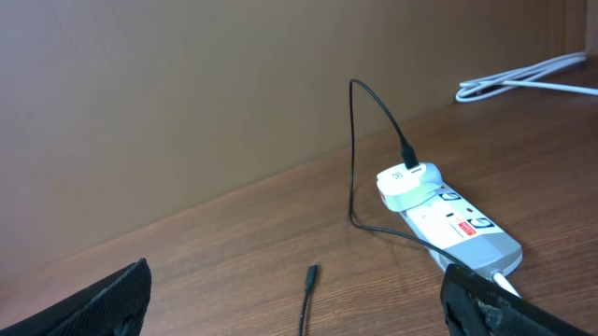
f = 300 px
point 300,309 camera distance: 31.9 cm
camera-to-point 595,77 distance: 47.8 cm
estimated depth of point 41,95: 56.1 cm
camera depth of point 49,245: 70.2 cm
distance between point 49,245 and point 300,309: 69.7 cm
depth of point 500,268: 25.3 cm
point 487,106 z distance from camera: 53.7 cm
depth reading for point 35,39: 52.2 cm
